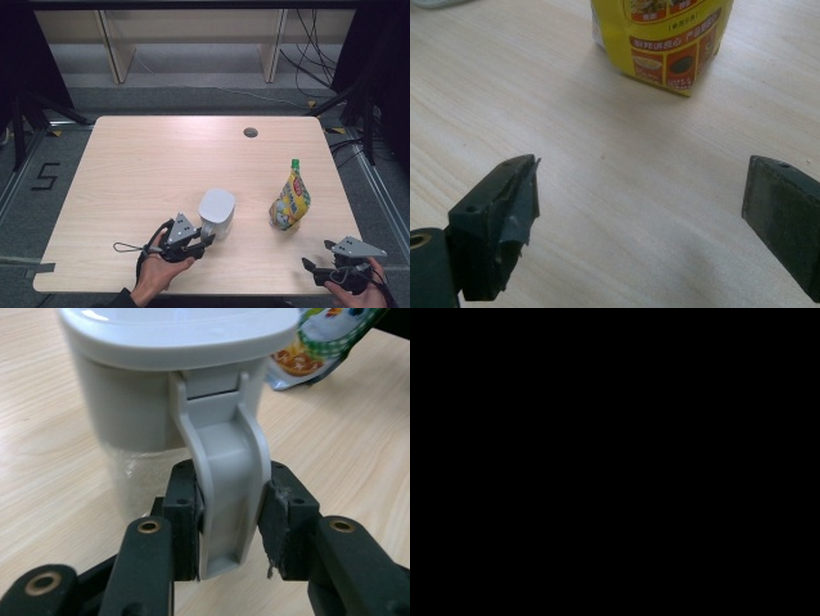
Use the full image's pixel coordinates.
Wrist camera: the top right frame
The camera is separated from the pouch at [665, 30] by 5.1 in.
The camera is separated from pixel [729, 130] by 6.5 in.
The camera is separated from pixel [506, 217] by 2.9 in.
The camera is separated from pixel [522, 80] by 7.1 in.
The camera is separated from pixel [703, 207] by 5.6 in.
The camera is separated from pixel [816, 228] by 2.7 in.
